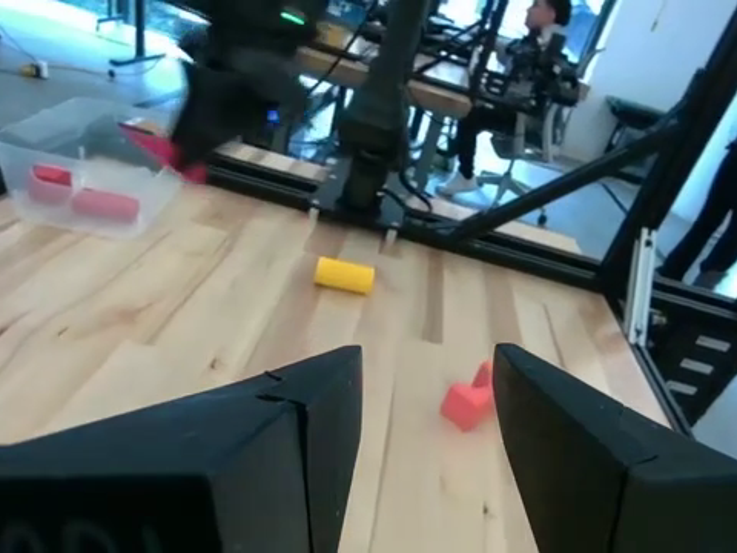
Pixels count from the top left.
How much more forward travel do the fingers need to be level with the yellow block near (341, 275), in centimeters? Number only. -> 39.9
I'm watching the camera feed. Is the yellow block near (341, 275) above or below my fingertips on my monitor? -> above
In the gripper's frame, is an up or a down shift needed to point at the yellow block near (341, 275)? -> down
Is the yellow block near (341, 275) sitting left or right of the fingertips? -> left
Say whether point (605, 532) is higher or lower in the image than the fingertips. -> lower
